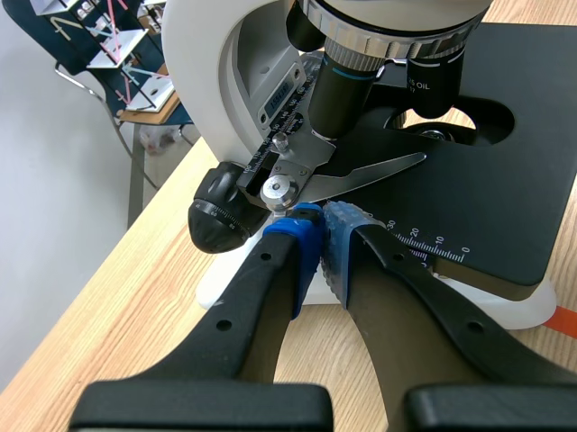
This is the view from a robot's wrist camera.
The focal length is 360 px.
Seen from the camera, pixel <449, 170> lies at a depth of 14.5 centimeters.
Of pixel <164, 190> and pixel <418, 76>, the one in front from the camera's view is pixel <418, 76>.
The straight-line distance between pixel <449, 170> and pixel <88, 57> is 122.1 centimeters.
